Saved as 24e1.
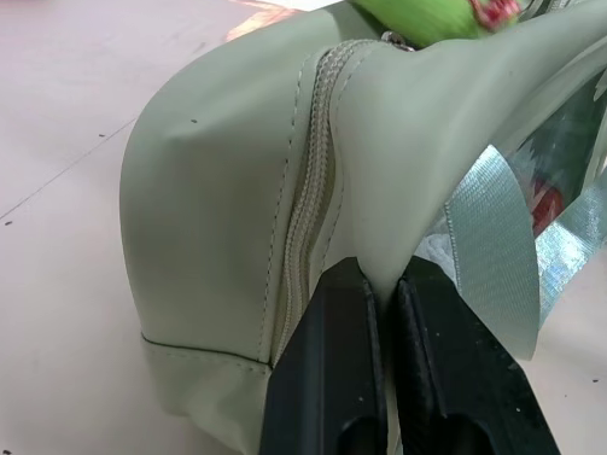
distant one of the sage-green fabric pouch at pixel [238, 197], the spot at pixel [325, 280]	sage-green fabric pouch at pixel [238, 197]
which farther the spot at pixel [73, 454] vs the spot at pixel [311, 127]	spot at pixel [73, 454]
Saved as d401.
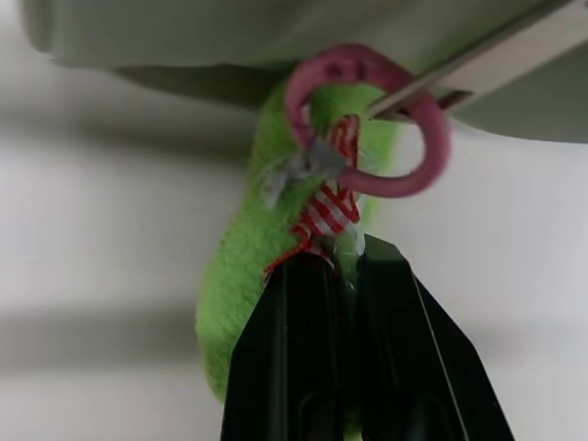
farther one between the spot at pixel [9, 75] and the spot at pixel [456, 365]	spot at pixel [9, 75]
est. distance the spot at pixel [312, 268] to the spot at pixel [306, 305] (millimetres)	10
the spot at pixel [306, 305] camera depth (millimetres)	71
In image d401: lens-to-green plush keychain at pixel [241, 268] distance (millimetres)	91
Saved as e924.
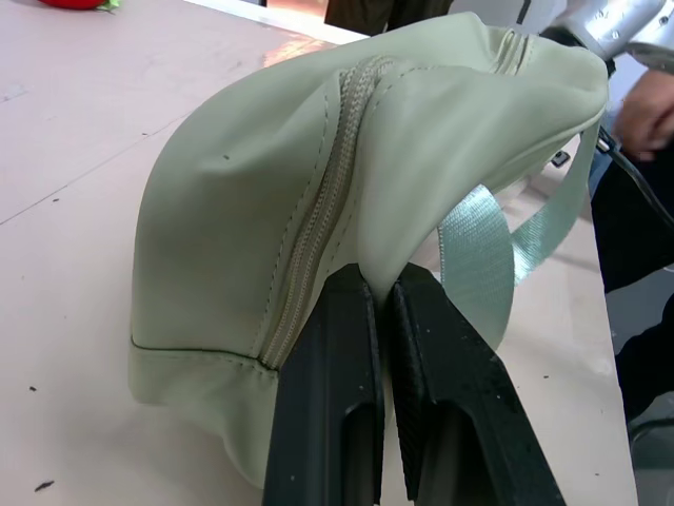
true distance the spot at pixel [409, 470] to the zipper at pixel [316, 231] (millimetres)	58
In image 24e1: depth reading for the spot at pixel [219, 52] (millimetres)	125
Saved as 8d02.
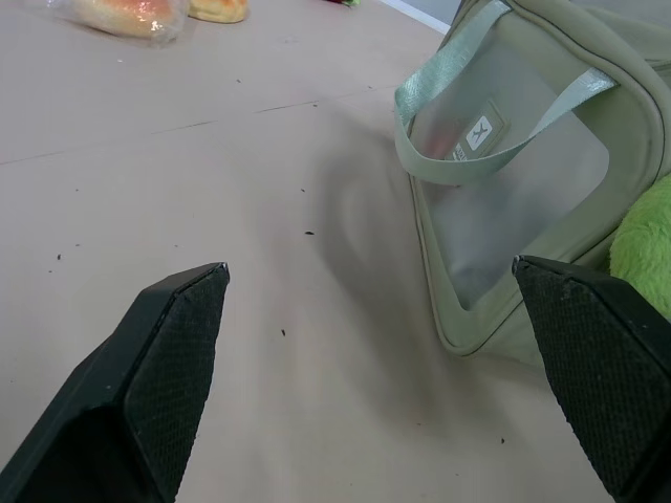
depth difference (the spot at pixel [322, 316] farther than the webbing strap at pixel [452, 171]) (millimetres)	33
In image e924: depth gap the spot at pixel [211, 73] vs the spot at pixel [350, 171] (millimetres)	362
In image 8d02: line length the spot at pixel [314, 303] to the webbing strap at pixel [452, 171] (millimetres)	103
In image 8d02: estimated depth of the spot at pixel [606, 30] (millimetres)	165
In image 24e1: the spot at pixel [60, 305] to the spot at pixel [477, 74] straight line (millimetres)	217
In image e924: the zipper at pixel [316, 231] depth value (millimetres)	106
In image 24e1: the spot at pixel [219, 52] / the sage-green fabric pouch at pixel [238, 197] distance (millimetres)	38
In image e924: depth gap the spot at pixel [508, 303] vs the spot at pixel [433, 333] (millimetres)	46
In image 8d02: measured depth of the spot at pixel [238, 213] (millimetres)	264
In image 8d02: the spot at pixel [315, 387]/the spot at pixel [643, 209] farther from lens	spot at pixel [315, 387]
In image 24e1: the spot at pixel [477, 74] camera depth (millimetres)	97
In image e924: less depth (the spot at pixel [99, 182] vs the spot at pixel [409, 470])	spot at pixel [409, 470]
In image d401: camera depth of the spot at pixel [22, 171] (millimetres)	92
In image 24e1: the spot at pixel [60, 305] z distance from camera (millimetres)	235
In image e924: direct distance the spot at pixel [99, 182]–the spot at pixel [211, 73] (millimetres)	231
